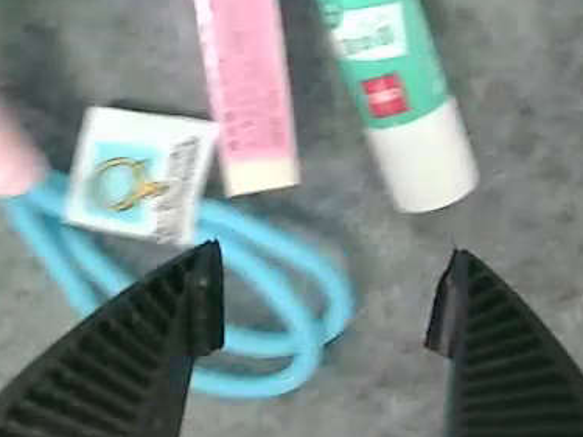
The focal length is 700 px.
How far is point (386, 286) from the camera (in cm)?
17.8
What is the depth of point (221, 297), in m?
0.12
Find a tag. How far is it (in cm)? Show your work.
Pixel: (142, 164)
Opposite edges: (74, 161), (204, 185)
Size in the image = sqrt((204 - 74)^2 + (185 - 161)^2) = 132 px
Physical size: about 3.0 cm
Depth = focal length * physical size / size in the image = 700 * 3.0 / 132 = 15.9 cm
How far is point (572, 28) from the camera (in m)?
0.16
